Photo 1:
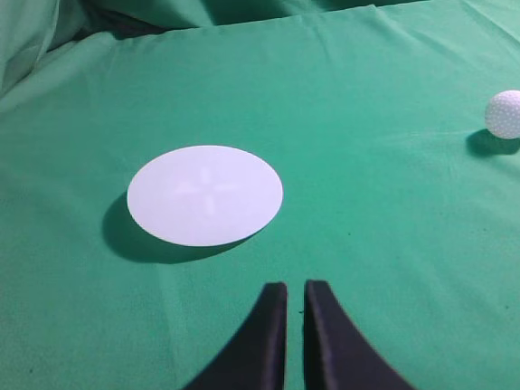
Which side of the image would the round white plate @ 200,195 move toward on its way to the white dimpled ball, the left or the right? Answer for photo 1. right
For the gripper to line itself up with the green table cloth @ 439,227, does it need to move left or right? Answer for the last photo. right
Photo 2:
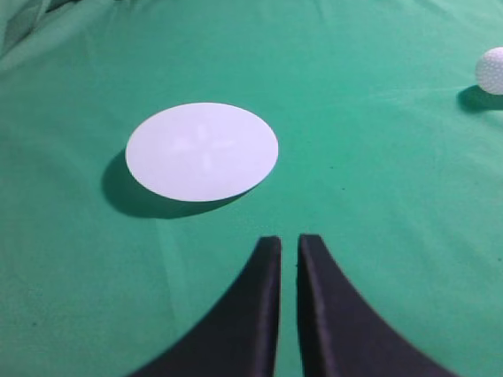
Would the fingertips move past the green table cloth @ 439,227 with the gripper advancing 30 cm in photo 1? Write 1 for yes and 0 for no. 1
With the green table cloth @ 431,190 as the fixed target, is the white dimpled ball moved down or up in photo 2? down
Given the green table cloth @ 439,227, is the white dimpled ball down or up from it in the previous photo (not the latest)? up
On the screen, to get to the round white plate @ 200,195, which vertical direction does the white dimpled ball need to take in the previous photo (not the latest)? down
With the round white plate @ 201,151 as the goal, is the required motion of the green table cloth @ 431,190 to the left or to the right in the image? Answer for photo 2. left
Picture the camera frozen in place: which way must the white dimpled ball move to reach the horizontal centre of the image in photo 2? left
